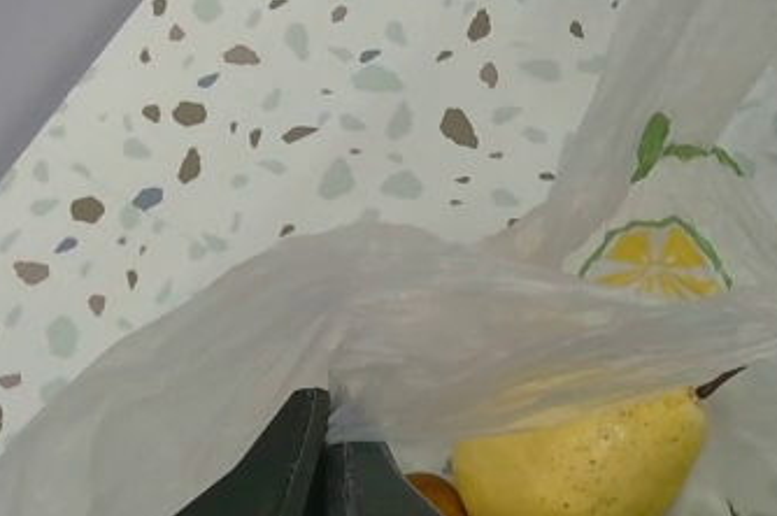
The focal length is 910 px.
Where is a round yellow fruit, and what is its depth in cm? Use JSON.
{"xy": [580, 486], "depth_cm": 31.1}
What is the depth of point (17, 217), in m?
0.459
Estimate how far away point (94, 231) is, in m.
0.448
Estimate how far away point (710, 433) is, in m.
0.362
